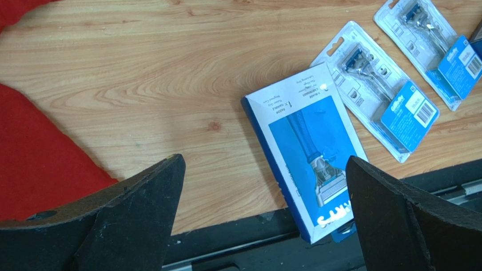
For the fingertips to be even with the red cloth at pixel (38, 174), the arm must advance 6.0 cm.
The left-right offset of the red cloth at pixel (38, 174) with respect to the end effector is 22.2 cm left.
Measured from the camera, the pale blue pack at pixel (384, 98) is 40.5 cm away.
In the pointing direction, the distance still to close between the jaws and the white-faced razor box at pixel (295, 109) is 15.4 cm.
